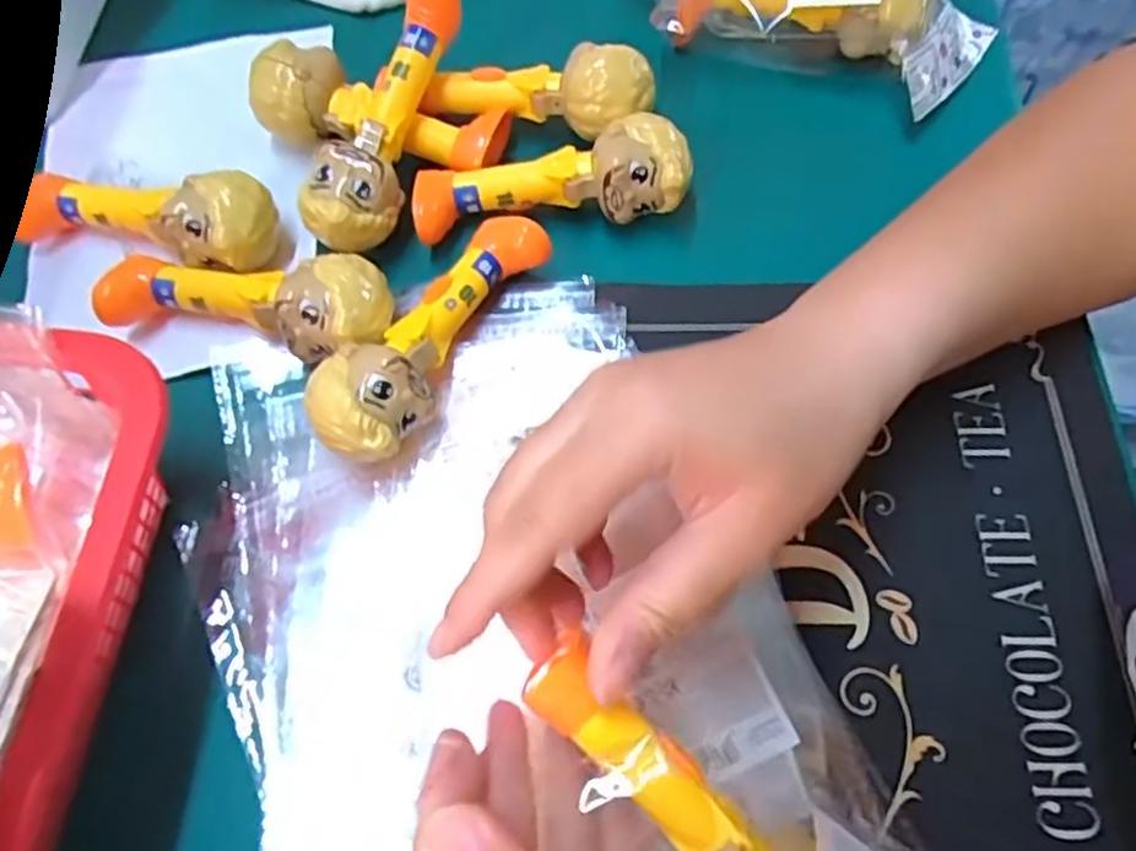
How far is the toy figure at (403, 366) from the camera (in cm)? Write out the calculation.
Opposite edges: (323, 443), (541, 225)
Physical size ~ 12.4 cm
Size in the image = sqrt((541 - 323)**2 + (443 - 225)**2) = 308 px
Focal length ~ 770 px
Depth = focal length * physical size / size in the image = 770 * 12.4 / 308 = 31.0 cm
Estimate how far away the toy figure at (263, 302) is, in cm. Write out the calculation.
Opposite edges: (92, 309), (394, 309)
Physical size ~ 12.7 cm
Size in the image = 394 - 92 = 302 px
Depth = focal length * physical size / size in the image = 770 * 12.7 / 302 = 32.4 cm
